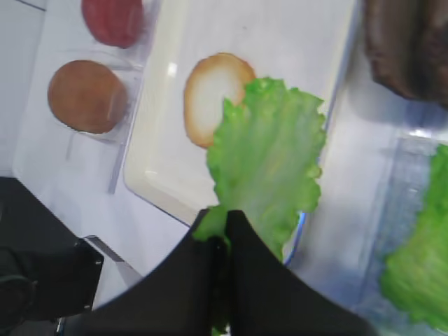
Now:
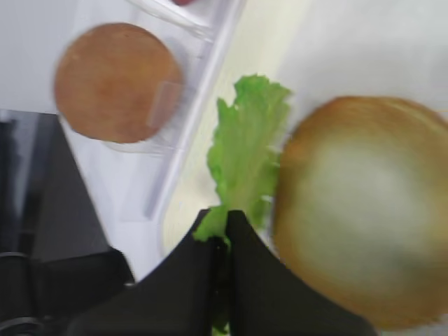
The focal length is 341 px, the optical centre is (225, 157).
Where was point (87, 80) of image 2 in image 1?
[70, 90]
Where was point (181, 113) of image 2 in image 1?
[127, 113]
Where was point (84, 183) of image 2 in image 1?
[47, 210]
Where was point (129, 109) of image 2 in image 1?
[94, 109]
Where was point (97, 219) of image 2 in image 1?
[63, 227]
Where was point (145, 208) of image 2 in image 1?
[106, 188]
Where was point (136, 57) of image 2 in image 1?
[98, 78]
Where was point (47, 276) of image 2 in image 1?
[30, 257]
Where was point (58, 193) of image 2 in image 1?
[17, 238]
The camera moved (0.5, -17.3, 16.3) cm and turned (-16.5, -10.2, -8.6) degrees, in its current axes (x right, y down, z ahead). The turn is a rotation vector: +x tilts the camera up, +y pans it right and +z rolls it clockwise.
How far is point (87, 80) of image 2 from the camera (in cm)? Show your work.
Same point in image 1: (70, 90)
Lens distortion: small
Without the rotation = (70, 90) rotated by (16.5, 10.2, 8.6) degrees = (145, -33)
Parallax in y = -33 - 80 = -113 px
Pixels from centre = -33 - 157 = -190 px
Depth = (focal length * move down - pixels from centre * move ahead) / parallax = (341 * (-17.3) - (-190) * 16.3) / (-113) = (-5899.3 - (-3097)) / (-113) = -2802.3 / (-113) = 24.8 cm
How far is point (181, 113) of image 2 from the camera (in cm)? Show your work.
Same point in image 1: (127, 113)
Lens distortion: small
Without the rotation = (127, 113) rotated by (16.5, 10.2, 8.6) degrees = (200, -1)
Parallax in y = -1 - 113 = -114 px
Pixels from centre = -1 - 157 = -158 px
Depth = (focal length * move down - pixels from centre * move ahead) / parallax = (341 * (-17.3) - (-158) * 16.3) / (-114) = (-5899.3 - (-2575.4)) / (-114) = -3323.9 / (-114) = 29.2 cm
